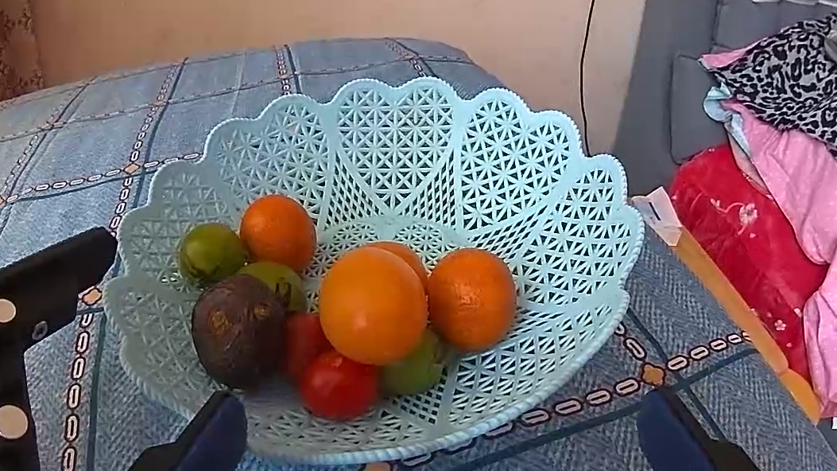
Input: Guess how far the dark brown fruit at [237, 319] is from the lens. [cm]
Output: About 15.5 cm from the camera.
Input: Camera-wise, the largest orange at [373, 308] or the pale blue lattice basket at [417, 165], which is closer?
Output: Looks like the largest orange.
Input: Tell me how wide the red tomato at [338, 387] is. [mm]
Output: My estimate is 26 mm.
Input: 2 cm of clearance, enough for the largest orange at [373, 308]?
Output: no
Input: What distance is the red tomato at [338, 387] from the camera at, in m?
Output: Depth: 0.153 m.
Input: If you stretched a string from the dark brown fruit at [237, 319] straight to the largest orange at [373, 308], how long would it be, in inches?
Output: I'd say 2.0 in.
